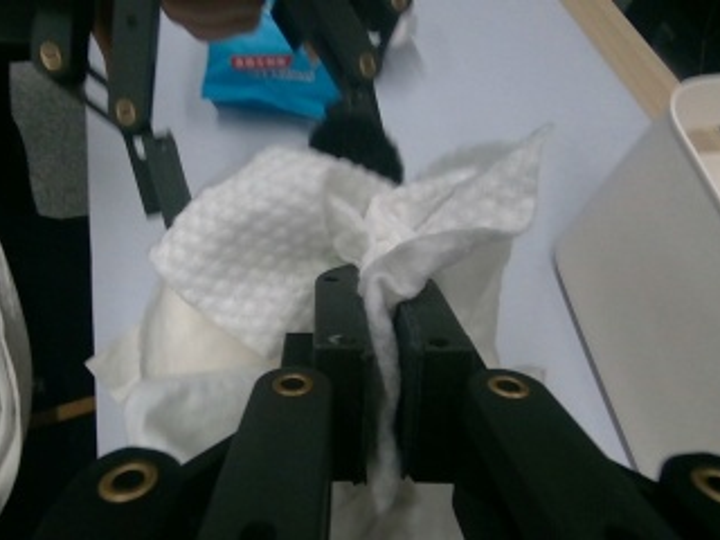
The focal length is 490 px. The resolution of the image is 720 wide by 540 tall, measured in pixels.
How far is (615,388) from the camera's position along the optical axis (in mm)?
324

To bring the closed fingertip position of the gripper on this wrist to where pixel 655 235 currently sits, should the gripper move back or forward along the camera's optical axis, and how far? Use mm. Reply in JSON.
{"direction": "forward", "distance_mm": 165}

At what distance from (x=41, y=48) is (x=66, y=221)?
39.3cm

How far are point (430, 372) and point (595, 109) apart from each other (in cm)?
49.0

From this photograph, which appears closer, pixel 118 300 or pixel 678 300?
pixel 678 300

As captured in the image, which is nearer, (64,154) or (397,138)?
(397,138)

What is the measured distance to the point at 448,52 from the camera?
501 mm

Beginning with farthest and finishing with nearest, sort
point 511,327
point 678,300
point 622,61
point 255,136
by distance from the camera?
point 622,61 → point 255,136 → point 511,327 → point 678,300

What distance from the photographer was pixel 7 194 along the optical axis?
501 millimetres

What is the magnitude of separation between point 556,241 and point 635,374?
0.414ft

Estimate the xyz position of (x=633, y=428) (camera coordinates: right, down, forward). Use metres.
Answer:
(0.166, 0.097, 0.311)

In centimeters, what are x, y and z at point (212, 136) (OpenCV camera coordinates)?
(-12.5, -11.3, 40.5)

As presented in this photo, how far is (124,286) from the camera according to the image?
1.078 feet

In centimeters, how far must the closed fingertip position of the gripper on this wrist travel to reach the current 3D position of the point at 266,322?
2.4

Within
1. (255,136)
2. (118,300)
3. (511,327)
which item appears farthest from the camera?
(255,136)

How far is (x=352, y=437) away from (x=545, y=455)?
31 mm

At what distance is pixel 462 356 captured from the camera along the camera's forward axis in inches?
3.02

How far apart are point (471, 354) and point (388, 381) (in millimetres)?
17

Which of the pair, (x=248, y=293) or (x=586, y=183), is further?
(x=586, y=183)

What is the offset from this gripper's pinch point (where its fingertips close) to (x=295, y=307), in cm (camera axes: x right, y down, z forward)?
(-1.5, 0.2, 0.5)

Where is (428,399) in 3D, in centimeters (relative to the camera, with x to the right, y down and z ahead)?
(1.0, 2.0, 7.7)

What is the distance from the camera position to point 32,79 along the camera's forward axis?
4.318ft

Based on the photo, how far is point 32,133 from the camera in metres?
1.226

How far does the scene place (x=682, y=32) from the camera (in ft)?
4.864

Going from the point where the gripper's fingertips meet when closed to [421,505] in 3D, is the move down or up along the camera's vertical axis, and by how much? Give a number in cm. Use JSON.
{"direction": "down", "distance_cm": 3.4}

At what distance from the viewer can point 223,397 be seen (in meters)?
0.105

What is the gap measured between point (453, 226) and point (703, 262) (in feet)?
0.686
